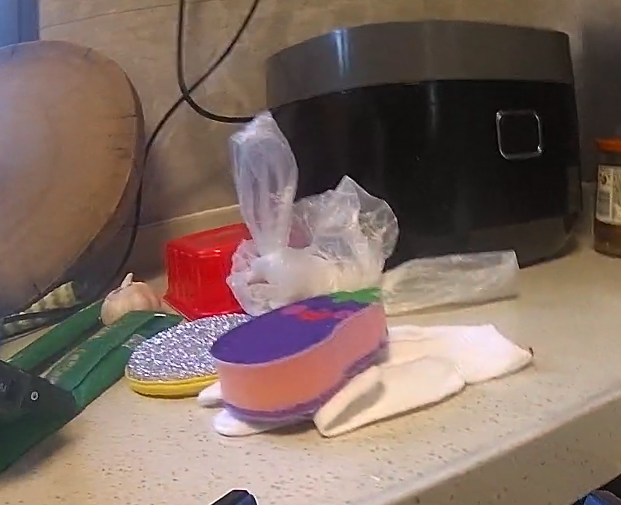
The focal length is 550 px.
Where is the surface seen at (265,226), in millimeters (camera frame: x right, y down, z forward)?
(-31, -18, 380)

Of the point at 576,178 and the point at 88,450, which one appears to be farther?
the point at 576,178

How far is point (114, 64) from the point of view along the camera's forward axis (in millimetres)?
587

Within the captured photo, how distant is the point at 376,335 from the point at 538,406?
3.68 inches

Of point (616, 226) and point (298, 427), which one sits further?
point (616, 226)

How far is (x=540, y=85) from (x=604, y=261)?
0.584ft

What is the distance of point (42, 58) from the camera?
57.9 cm

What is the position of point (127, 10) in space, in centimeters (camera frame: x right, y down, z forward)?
(-25.1, -32.8, 66.7)

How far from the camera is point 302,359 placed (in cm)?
24.6

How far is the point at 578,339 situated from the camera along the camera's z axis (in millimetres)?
309

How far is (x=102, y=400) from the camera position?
33.1cm

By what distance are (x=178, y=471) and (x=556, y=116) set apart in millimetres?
409

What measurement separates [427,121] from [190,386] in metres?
0.263

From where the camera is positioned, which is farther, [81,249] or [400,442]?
[81,249]

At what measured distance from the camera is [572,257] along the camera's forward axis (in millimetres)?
497

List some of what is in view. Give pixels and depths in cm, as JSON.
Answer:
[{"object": "green wrappers", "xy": [0, 434], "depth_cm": 27.5}]

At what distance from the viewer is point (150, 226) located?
72.0 centimetres

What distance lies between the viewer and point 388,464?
217 millimetres
